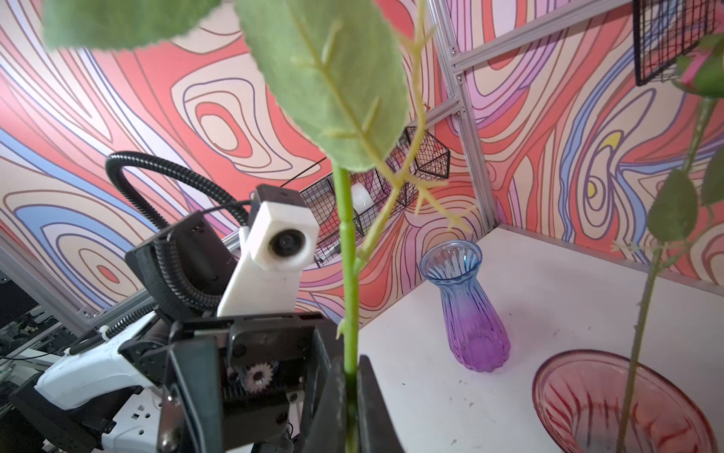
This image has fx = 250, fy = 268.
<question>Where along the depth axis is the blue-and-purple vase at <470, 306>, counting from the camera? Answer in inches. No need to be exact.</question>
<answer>17 in.</answer>
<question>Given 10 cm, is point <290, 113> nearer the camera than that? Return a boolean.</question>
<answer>True</answer>
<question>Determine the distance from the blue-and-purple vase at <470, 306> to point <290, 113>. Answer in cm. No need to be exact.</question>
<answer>44 cm.</answer>
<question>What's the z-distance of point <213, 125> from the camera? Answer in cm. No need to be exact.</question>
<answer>54 cm.</answer>
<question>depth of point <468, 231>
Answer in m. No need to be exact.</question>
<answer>0.83 m.</answer>
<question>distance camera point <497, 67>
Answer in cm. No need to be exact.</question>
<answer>58 cm.</answer>
